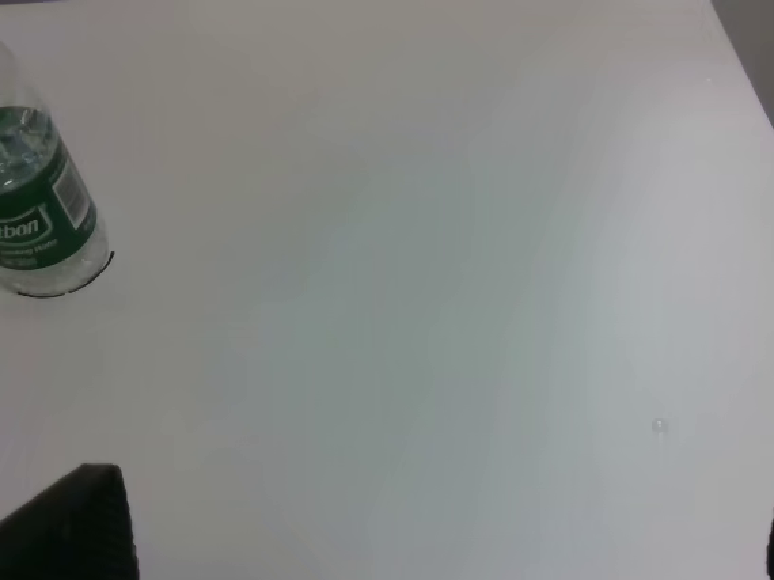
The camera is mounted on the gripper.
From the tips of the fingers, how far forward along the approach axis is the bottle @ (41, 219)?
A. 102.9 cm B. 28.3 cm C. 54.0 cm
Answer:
B
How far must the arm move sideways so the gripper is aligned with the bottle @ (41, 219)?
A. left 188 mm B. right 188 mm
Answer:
A
